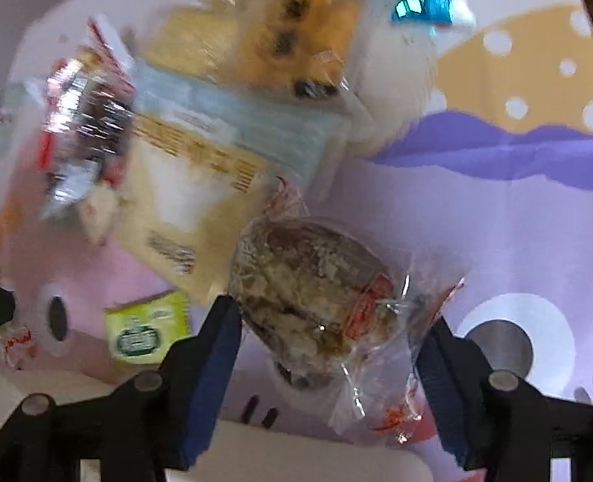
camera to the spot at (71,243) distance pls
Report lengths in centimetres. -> It's 31.7 cm away.
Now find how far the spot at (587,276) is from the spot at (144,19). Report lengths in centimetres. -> I'd say 40.0 cm.
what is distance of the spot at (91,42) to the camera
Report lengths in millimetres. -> 260 mm, roughly.
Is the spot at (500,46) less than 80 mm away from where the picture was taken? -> no
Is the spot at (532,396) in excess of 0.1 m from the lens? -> no
